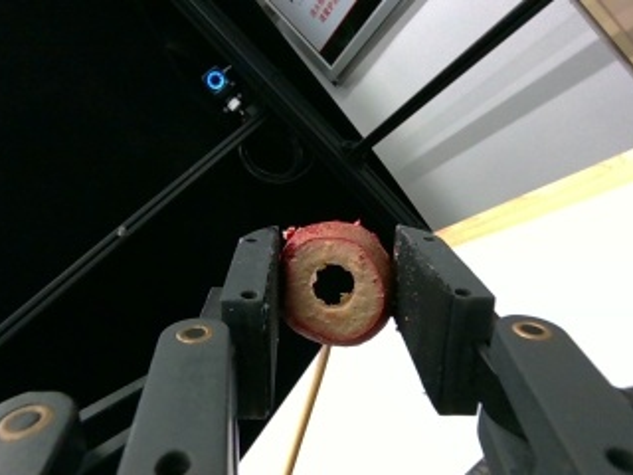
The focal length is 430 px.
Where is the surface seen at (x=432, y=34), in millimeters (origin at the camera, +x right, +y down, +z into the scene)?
(362, -636, 1355)

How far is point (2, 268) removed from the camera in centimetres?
109.8

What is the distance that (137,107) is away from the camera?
1.346m

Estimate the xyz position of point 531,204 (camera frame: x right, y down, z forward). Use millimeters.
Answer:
(222, -34, 451)

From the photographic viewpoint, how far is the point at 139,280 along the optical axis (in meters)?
1.243

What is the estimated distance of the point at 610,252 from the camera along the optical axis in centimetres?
28.1

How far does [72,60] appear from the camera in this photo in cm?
128.4

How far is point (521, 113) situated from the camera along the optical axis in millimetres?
1343

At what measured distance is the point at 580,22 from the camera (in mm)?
1133

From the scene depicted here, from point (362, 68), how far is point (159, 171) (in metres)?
0.811

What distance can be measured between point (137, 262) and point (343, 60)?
1.003 meters

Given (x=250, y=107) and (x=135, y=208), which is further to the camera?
(x=250, y=107)

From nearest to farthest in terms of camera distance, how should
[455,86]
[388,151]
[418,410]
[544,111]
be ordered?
[418,410] < [544,111] < [455,86] < [388,151]

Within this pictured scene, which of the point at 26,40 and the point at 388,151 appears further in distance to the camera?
the point at 388,151

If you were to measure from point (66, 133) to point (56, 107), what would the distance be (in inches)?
3.28

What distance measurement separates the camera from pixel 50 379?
1101 mm

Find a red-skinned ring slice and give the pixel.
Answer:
(335, 284)

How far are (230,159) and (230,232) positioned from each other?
0.829 feet
